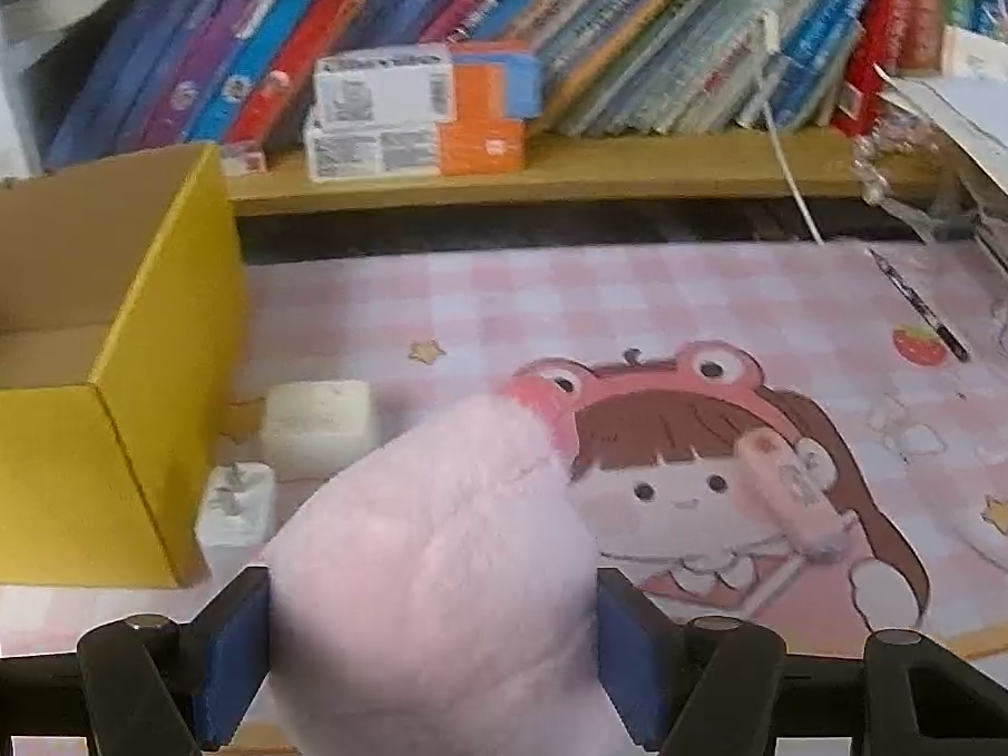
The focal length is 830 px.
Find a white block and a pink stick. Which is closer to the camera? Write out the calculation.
White block: at (320, 422), depth ~ 38.5 cm
Pink stick: at (788, 498), depth ~ 34.8 cm
Compare the depths: 34.8 < 38.5
Closer to the camera: pink stick
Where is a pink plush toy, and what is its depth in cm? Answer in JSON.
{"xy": [432, 595], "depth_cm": 11.7}
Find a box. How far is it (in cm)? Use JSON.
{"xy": [7, 357], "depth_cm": 48.7}
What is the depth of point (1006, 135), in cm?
38.4
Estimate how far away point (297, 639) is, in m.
0.120
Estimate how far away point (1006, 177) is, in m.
0.346
